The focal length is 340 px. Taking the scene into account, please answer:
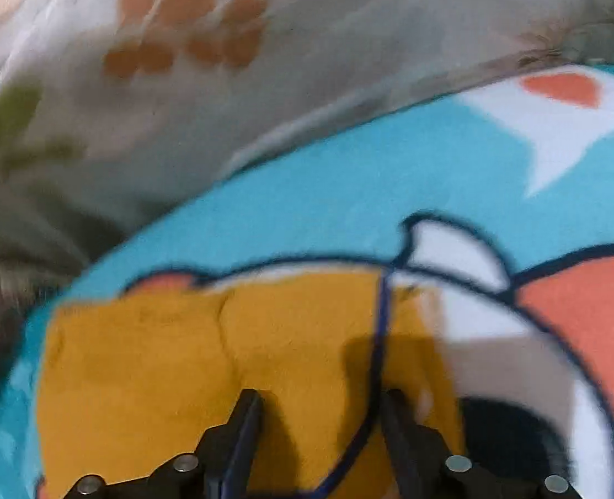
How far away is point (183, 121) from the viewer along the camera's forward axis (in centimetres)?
17.1

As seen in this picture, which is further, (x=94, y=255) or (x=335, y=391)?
(x=94, y=255)

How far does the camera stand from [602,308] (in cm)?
10.5

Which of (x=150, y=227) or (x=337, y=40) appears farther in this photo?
(x=150, y=227)

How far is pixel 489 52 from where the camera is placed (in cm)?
15.7

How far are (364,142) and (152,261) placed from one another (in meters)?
0.162

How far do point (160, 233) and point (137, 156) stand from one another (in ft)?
0.228

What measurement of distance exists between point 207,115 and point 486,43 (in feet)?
0.531

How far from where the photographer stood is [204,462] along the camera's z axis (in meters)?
0.071

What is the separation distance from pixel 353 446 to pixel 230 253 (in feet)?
0.430

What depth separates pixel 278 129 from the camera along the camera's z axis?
193 millimetres

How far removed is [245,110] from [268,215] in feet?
0.205

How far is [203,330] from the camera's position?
0.458 ft

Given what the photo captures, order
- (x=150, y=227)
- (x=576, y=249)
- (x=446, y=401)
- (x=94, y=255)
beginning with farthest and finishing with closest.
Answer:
1. (x=94, y=255)
2. (x=150, y=227)
3. (x=576, y=249)
4. (x=446, y=401)

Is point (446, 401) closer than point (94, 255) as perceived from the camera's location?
Yes

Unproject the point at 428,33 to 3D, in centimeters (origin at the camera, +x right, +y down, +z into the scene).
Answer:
(6.0, -11.6, 14.4)

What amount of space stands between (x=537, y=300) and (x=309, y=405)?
104mm

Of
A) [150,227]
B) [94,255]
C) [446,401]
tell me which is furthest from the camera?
[94,255]

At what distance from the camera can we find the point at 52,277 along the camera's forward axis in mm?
316

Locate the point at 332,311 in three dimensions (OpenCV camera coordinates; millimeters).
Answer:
(10, 23, 126)

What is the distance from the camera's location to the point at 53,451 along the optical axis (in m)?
0.125

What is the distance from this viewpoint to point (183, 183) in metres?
0.220

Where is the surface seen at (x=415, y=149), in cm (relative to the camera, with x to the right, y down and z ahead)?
(5.9, -5.7, 17.8)
